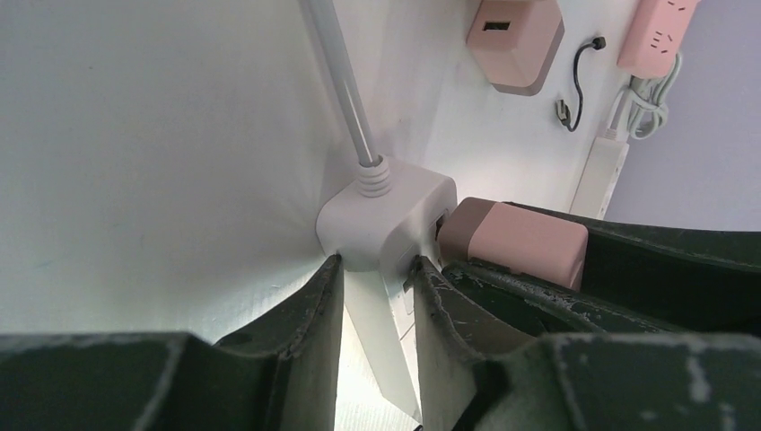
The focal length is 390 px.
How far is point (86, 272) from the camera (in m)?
0.089
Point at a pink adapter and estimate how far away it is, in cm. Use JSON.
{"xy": [656, 47], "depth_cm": 38.3}
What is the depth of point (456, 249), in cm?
13.6
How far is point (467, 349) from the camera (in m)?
0.063
